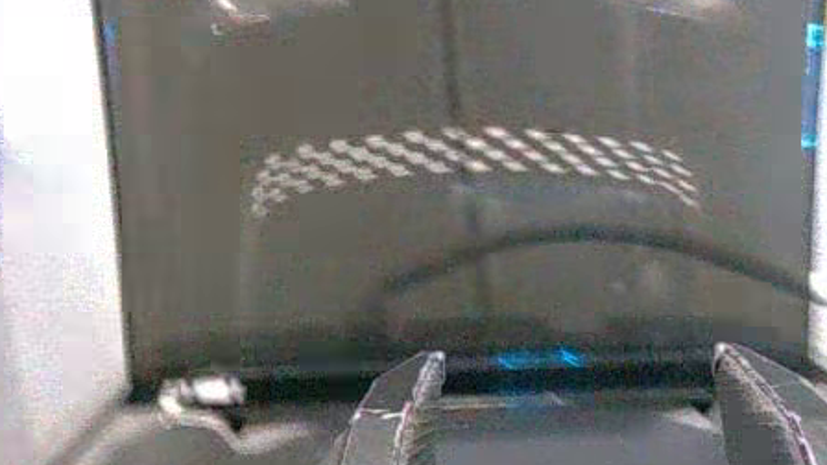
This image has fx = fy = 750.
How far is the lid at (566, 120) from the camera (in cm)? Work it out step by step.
True span ≈ 40.8 cm
Endpoints: (111, 136), (812, 112)
Span in the image = √((812 - 111)² + (136 - 112)²) = 701 px
Depth = focal length · true span / span in the image = 750 · 40.8 / 701 = 43.7 cm
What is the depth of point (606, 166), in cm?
43.9
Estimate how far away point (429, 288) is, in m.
0.450
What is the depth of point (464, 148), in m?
0.432
